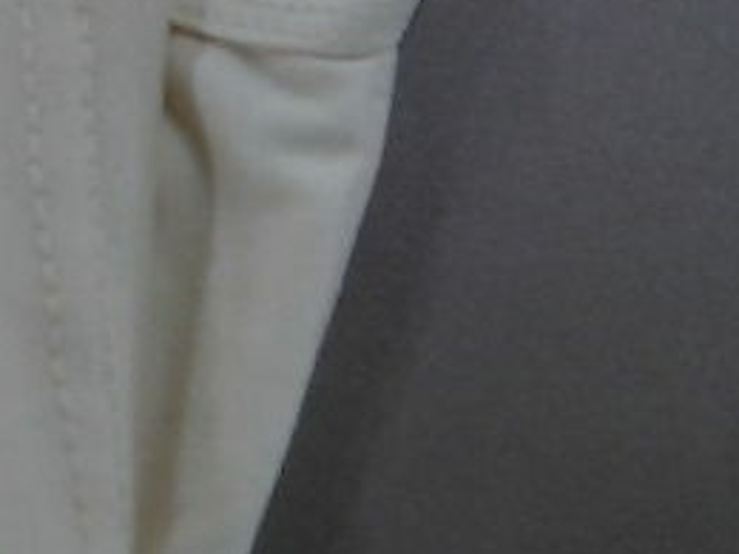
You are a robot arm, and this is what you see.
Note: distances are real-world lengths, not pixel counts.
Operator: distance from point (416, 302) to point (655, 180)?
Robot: 35 mm
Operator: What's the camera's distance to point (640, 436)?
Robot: 166 mm
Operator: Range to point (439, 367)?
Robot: 165 mm
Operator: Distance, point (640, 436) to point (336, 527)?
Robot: 40 mm
